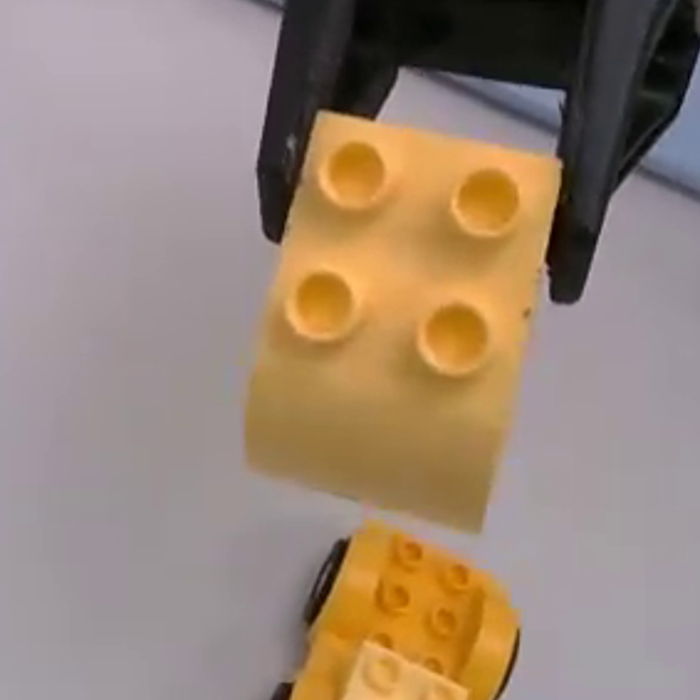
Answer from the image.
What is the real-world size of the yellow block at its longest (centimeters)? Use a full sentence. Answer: The span of the yellow block along its longest direction is 4.6 centimetres.
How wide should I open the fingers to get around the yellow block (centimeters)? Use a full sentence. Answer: Side to side, the width of the yellow block is about 3.0 centimetres.
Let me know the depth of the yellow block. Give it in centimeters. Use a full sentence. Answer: The image puts the yellow block at a depth of 11.3 centimetres.
